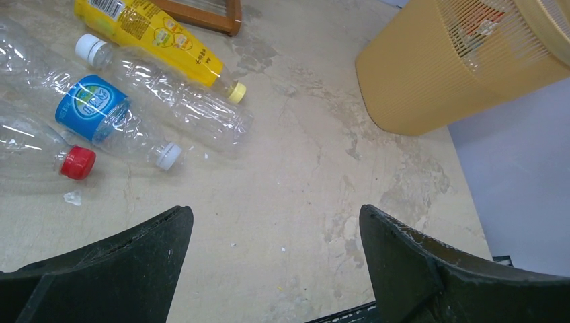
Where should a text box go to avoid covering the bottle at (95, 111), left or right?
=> right
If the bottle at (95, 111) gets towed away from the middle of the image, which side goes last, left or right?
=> right
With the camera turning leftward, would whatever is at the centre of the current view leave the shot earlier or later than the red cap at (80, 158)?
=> earlier
